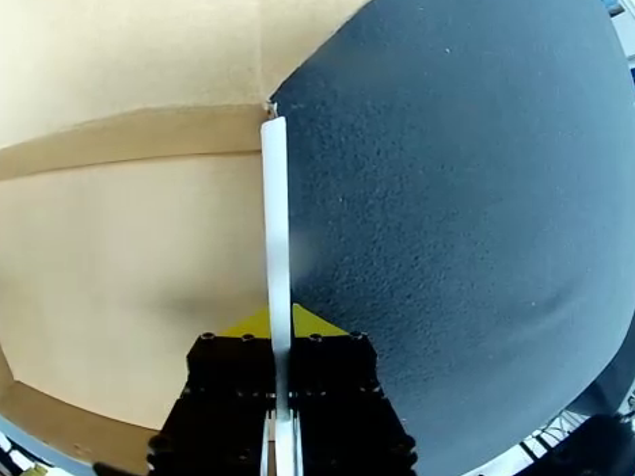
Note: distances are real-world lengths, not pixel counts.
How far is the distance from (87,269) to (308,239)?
0.311ft

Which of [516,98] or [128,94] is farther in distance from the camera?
[516,98]

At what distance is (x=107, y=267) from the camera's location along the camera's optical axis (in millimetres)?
93

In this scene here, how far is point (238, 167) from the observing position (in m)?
0.096

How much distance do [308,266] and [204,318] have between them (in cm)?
4.5

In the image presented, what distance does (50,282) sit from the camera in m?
0.089

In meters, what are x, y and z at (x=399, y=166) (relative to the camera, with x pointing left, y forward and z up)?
(-0.032, 0.105, 0.027)

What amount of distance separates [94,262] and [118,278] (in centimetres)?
1.4

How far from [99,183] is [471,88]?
0.168 metres

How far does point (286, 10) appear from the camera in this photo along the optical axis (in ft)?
0.293

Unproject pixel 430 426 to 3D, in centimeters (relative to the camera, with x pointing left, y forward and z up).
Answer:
(-6.9, 13.1, -11.1)

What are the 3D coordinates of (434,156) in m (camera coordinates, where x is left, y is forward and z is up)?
(-0.049, 0.107, 0.032)

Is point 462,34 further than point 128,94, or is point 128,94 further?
point 462,34

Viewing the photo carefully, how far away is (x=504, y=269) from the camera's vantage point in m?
0.121

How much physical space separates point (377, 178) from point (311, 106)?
0.037m

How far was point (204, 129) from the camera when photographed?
0.087m

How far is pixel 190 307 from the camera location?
9.9cm

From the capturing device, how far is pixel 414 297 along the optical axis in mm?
115

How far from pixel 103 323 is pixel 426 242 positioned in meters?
0.142

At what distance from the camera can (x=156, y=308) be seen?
0.098 metres
